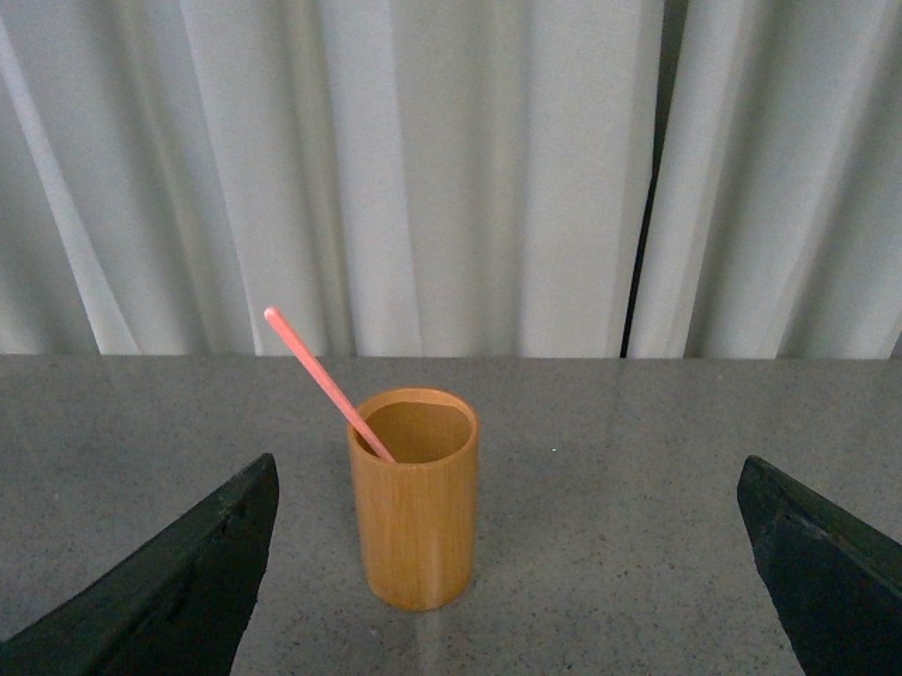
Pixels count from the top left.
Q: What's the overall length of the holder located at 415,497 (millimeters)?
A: 148mm
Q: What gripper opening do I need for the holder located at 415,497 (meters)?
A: 0.075m
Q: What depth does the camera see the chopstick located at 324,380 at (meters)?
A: 0.321m
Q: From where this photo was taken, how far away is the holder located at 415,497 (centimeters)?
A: 32.1cm
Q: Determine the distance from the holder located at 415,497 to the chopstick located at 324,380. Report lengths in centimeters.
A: 8.5cm
